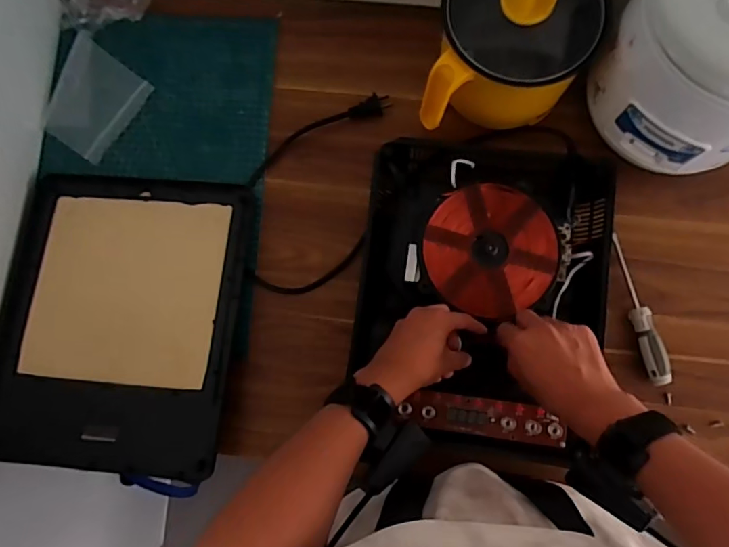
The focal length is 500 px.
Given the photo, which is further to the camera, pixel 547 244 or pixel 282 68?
pixel 282 68

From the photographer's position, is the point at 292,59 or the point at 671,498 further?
the point at 292,59

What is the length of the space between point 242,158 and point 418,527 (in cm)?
49.7

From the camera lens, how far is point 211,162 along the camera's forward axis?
2.150 ft

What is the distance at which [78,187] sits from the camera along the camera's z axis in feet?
2.145

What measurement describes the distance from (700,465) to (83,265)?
66.9 cm

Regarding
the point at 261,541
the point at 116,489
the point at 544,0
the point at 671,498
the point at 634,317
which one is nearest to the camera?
the point at 261,541

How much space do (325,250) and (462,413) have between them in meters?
0.274

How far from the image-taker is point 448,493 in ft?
1.389

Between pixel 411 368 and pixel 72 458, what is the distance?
16.82 inches

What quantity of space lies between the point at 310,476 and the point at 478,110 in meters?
0.479

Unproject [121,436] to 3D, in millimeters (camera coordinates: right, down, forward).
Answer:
(-277, 186, 566)

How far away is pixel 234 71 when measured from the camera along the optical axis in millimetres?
678

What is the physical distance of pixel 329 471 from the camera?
0.365 m

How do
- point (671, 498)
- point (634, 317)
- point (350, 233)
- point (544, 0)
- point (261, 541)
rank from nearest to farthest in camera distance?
point (261, 541), point (671, 498), point (544, 0), point (634, 317), point (350, 233)

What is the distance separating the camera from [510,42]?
618 millimetres

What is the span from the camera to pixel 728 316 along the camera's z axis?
0.595 meters

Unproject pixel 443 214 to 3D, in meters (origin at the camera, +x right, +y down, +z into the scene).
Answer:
(0.091, -0.067, 0.572)

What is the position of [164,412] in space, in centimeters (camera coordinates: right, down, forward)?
(-22.6, 15.8, 56.2)

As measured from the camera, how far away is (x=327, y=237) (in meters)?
0.668

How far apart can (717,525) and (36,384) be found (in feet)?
2.216

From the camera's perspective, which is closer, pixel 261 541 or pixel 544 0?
pixel 261 541

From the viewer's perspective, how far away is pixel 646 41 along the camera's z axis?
497 millimetres
